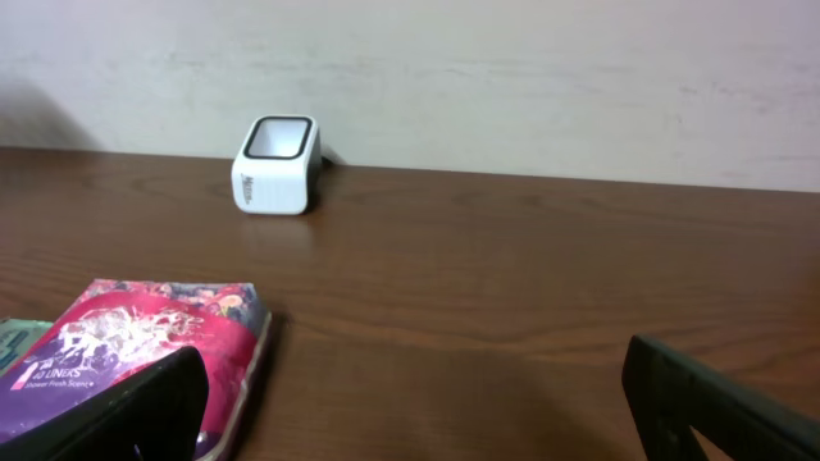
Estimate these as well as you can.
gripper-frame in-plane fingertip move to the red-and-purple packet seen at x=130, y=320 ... left: 171 mm, then down: 86 mm
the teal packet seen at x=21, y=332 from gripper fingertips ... 323 mm
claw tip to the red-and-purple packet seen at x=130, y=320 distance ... 235 mm
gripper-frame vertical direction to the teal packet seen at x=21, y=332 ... down
